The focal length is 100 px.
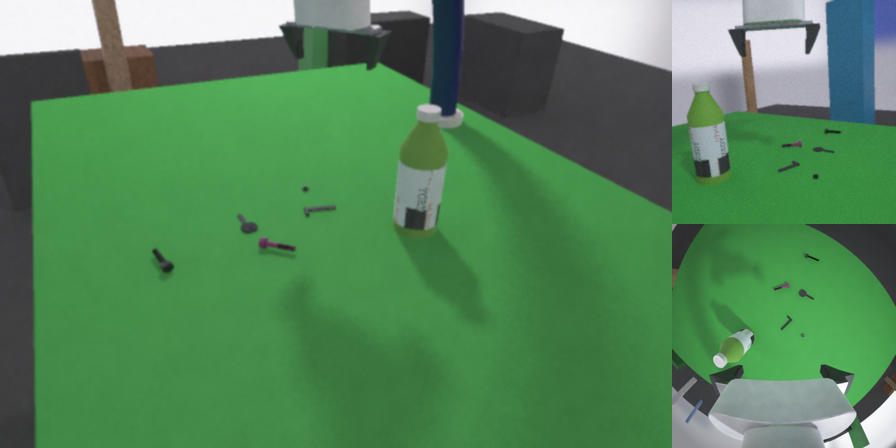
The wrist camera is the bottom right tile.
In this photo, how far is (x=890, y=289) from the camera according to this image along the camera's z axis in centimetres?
91.9

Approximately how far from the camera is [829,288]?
0.968ft

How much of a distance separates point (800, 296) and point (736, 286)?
220mm

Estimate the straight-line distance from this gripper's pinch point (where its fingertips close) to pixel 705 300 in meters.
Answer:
0.41

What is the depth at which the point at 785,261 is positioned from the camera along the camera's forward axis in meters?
0.27

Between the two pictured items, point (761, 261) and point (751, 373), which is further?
point (751, 373)

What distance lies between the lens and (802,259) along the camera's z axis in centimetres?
26.8

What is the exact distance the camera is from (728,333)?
349 millimetres

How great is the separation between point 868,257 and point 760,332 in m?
1.83

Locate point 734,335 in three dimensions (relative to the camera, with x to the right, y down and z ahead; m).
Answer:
(-0.131, -0.001, 0.250)

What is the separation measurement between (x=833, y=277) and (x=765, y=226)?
0.33 metres

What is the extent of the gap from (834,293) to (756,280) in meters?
0.27

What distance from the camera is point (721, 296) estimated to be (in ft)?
1.02

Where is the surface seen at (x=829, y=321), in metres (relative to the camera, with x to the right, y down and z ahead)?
(0.158, -0.050, 0.327)

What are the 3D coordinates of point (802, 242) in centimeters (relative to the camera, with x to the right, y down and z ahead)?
(6.3, -32.4, 24.8)

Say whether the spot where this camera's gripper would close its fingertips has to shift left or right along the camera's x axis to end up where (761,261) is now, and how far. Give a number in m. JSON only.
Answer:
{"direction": "left", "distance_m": 0.073}

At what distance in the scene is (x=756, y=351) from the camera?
14.44 inches

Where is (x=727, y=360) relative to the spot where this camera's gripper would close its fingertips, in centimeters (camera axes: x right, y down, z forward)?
(-12.1, 0.9, 6.6)

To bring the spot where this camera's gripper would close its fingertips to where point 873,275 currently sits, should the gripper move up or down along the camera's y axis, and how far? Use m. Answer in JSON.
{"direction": "up", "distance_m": 0.300}

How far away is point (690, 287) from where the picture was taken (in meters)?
0.29

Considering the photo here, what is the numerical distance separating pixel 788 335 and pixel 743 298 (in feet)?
0.66

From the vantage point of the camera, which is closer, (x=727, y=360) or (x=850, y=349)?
(x=727, y=360)

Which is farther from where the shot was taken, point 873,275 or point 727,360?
point 873,275

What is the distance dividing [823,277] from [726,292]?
13.41 inches

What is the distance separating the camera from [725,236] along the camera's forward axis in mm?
228
